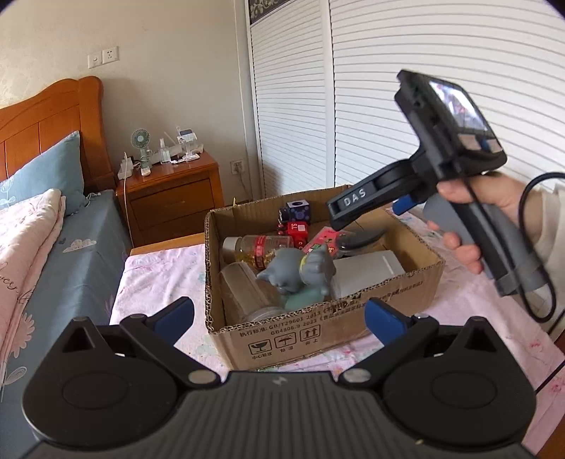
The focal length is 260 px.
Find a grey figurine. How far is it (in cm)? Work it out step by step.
Pixel: (287, 271)
Edges: (266, 268), (335, 270)
Size in the image = √((335 − 266)² + (270 − 268)²) = 69 px
True size ≈ 7.2 cm
Distance = focal length × true size ÷ size in the image = 260 × 7.2 ÷ 69 = 27.1 cm
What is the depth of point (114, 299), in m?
0.65
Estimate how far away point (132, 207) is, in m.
1.01
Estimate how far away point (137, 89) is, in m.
1.08
